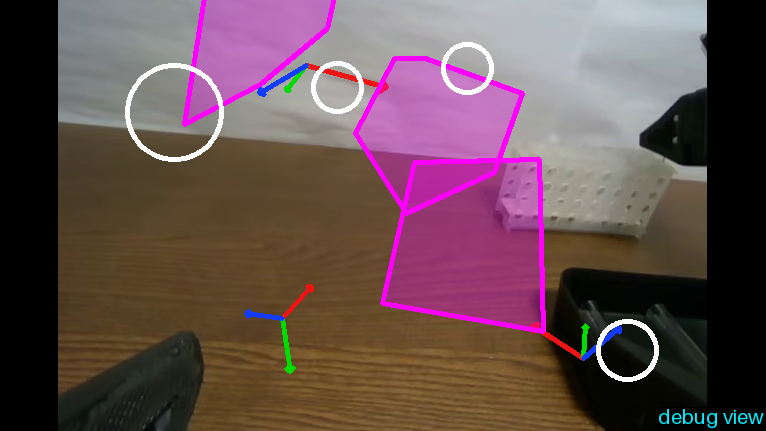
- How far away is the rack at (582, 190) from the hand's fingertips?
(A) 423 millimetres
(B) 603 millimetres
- A
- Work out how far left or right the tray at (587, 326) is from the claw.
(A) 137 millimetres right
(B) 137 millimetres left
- A
